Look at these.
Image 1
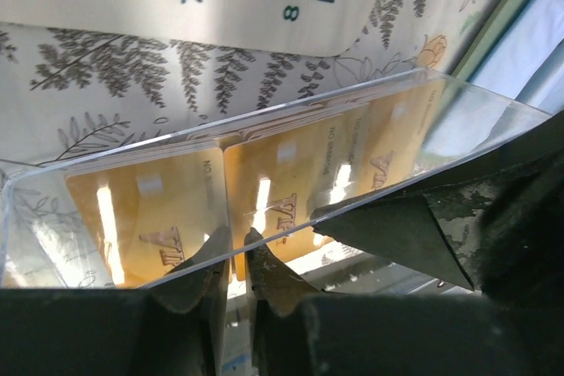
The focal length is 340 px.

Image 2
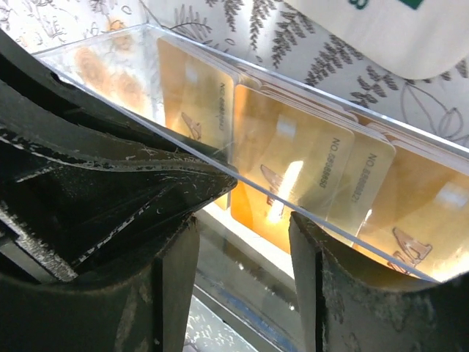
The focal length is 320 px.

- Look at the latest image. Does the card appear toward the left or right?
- right
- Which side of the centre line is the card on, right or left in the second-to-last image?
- left
